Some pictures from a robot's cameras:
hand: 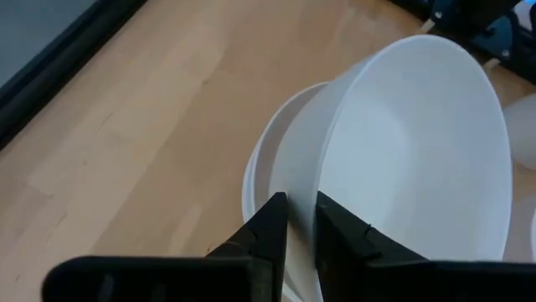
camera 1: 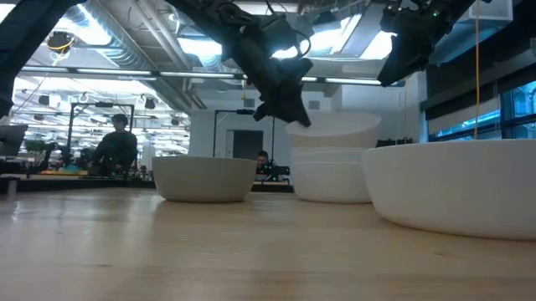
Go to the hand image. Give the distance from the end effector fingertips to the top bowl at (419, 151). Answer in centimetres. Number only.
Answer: 12.3
